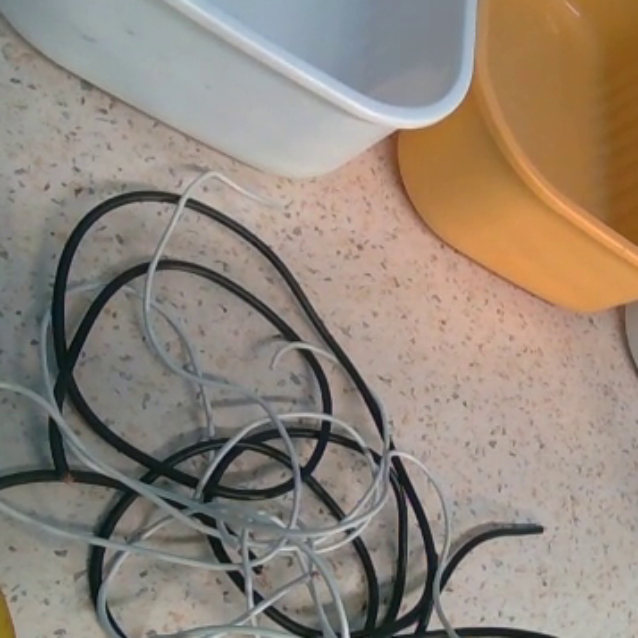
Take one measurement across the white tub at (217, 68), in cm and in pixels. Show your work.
True span ≈ 13.7 cm
Opposite edges: (50, 59), (472, 59)
Span in pixels = 472 - 50 = 422 px
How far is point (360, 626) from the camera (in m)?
0.229
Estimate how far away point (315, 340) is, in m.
0.251
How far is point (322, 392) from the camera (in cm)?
23.9
